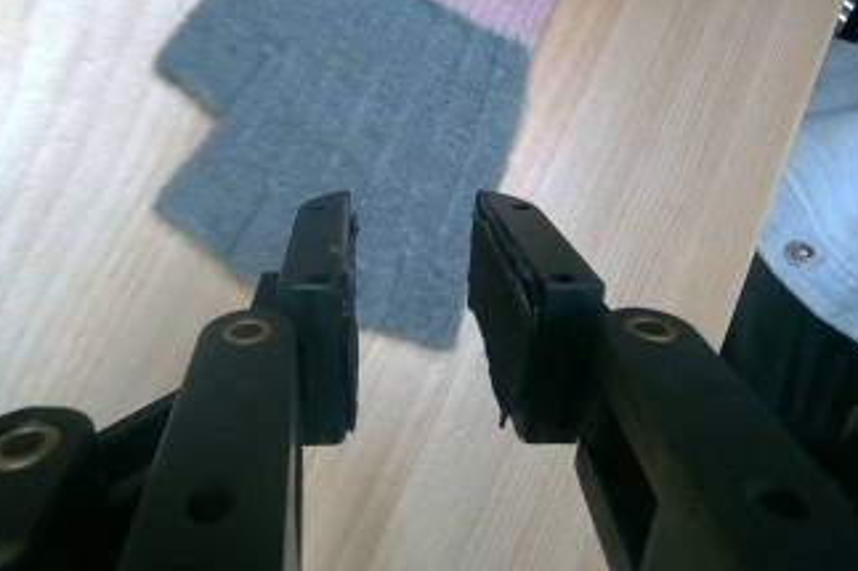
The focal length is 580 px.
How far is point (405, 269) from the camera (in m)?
0.175
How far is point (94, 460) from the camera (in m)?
0.060
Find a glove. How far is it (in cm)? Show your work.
Pixel: (349, 49)
Endpoints: (171, 40), (509, 143)
Span in the image = sqrt((509 - 171)^2 + (143 - 40)^2) = 353 px
Real span ≈ 10.9 cm
Depth = focal length * real span / span in the image = 580 * 10.9 / 353 = 17.9 cm
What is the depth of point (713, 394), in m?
0.064
